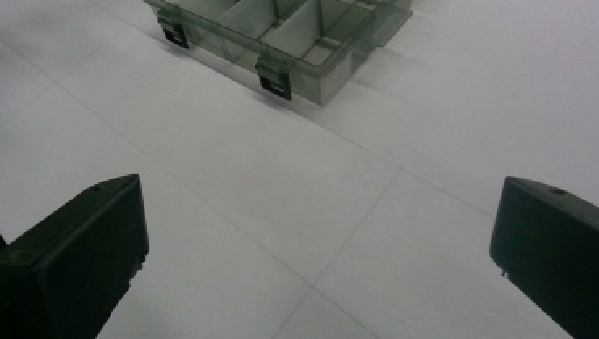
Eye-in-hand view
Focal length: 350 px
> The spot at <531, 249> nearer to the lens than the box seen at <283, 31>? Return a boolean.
True
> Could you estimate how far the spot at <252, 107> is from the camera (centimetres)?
The camera is 27.0 cm from the spot at <252, 107>.
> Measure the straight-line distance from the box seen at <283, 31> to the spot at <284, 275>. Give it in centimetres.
16.5 cm
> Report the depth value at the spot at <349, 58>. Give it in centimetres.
Close to 24.8 cm.
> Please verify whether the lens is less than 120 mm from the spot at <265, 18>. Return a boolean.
False
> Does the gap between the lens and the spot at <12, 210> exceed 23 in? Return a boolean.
False
